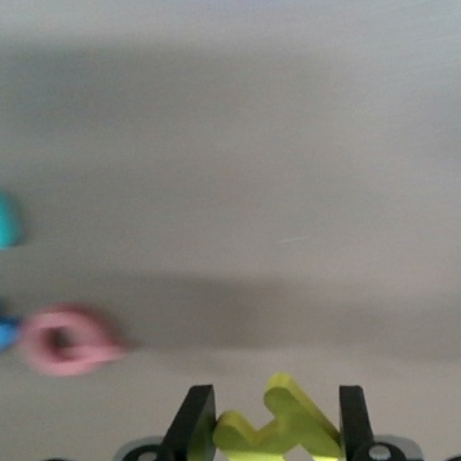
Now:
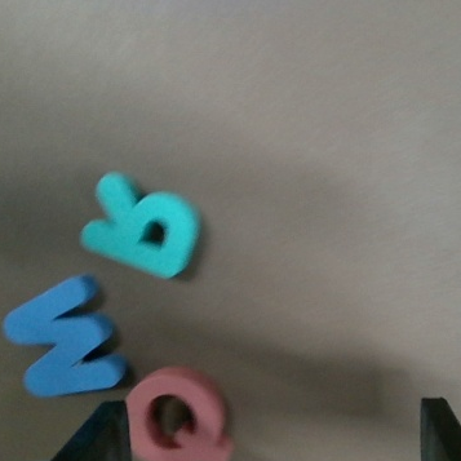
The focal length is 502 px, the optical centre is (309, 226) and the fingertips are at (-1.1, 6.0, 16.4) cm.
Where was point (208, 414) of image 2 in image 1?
[88, 329]
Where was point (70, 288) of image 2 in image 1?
out of view
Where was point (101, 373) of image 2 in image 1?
out of view
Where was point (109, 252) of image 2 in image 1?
out of view
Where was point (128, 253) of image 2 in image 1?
out of view
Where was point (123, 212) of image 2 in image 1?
out of view
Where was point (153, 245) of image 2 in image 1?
out of view
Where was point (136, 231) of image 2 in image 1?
out of view
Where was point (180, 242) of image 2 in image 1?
out of view
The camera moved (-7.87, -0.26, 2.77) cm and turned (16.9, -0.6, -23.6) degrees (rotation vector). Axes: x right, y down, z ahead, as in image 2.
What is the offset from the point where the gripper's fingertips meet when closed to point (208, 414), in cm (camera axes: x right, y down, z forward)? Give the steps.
Same point in image 1: (88, 329)
Lens distortion: small
With the camera's turn undone = (88, 329) rotated by (-16.9, 0.6, 23.6) degrees = (21, 383)
Disparity in x = 21 − 208 = -187 px
Pixels from centre = 21 − 309 = -288 px
Depth = (focal length × move right − pixels from centre × move ahead) ÷ disparity = (502 × (-7.87) − (-288) × 2.77) ÷ (-187) = (-3950.74 − (-797.76)) ÷ (-187) = -3152.98 ÷ (-187) = 16.9 cm
Right of the camera = (x − centre x) × depth ÷ focal length = (208 − 309) × 16.9 ÷ 502 = -3.4 cm
Down from the camera = (y − centre y) × depth ÷ focal length = (414 − 226) × 16.9 ÷ 502 = 6.3 cm
Offset = (right, down, depth) − fingertips = (-3.4, 6.3, 16.9) − (-1.1, 6.0, 16.4) = (-2.3, 0.3, 0.5) cm
Would the fingertips close on that exact spot? maybe
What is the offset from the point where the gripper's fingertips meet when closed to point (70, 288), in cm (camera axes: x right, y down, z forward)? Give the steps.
Same point in image 1: out of view, so can't triangulate
Estimated depth ≈ 16.2 cm
Right of the camera = (x − centre x) × depth ÷ focal length = (70 − 309) × 16.2 ÷ 502 = -7.7 cm
Down from the camera = (y − centre y) × depth ÷ focal length = (288 − 226) × 16.2 ÷ 502 = 2.0 cm
Offset = (right, down, depth) − fingertips = (-7.7, 2.0, 16.2) − (-1.1, 6.0, 16.4) = (-6.6, -4.0, -0.2) cm
Would the fingertips close on that exact spot? no
